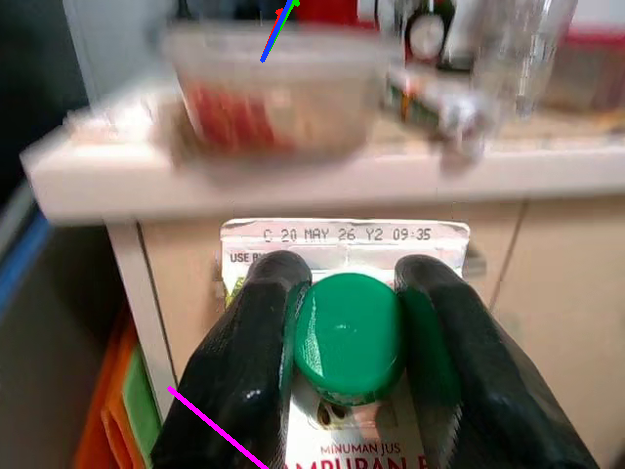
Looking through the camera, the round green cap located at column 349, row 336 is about 9 cm away.
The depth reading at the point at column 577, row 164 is 28 cm.
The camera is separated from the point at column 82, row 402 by 29 cm.
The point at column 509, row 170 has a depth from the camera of 27 cm.
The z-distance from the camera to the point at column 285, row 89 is 19 cm.
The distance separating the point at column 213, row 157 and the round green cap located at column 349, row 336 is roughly 17 cm.
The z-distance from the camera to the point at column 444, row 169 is 26 cm.
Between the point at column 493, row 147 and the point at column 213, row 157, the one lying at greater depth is the point at column 493, row 147.
